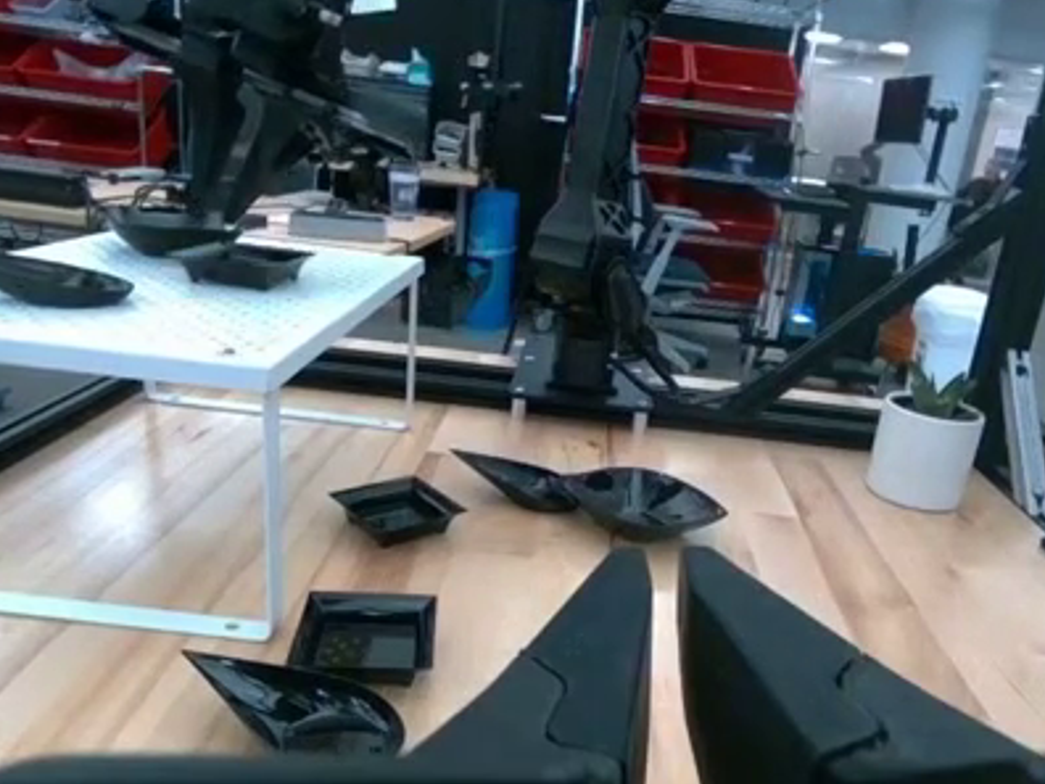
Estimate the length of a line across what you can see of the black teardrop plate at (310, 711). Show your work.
Real size ~ 7.0 cm
Edge pixels: (221, 698), (401, 726)
Size in the image = sqrt((401 - 221)**2 + (726 - 698)**2) = 182 px
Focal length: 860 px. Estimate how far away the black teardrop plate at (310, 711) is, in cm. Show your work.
Distance = focal length * real size / size in the image = 860 * 7.0 / 182 = 33.1 cm
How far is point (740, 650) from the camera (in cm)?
7.8
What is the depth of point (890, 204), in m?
3.231
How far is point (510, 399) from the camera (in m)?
0.757
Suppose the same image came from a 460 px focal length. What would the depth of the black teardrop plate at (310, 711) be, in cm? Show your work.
Distance = focal length * real size / size in the image = 460 * 7.0 / 182 = 17.7 cm
